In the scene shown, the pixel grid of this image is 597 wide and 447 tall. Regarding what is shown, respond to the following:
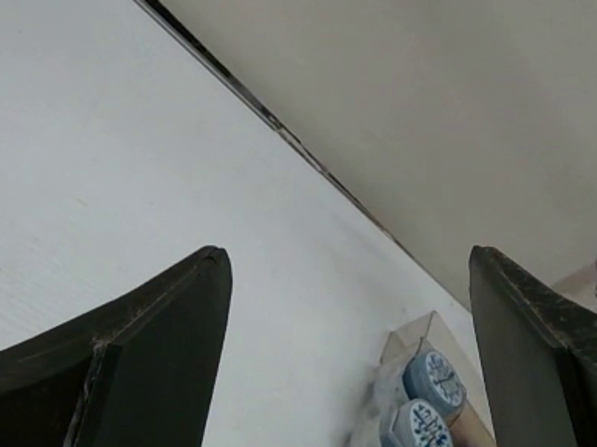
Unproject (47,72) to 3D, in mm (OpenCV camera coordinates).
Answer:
(-188, -115, 475)

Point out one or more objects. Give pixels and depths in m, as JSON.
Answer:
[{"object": "tray", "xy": [407, 354], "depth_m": 0.622}]

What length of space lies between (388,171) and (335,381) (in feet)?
1.110

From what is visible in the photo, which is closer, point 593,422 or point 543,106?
point 593,422

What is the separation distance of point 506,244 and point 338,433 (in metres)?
0.505

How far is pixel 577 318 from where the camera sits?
0.091m

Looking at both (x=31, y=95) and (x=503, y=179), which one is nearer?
(x=31, y=95)

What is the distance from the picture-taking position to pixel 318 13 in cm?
66.6

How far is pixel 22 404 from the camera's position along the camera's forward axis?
66mm

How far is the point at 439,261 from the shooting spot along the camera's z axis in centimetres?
95.5

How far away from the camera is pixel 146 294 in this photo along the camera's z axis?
0.372 feet

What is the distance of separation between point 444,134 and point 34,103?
19.91 inches

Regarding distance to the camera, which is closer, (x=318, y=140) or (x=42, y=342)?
(x=42, y=342)

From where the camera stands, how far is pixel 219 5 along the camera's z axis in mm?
663

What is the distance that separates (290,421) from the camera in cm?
50.7

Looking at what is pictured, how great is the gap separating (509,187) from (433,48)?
0.262 meters

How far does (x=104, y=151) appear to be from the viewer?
0.485m

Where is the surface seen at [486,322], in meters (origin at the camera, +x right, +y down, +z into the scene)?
(0.038, 0.020, 0.121)
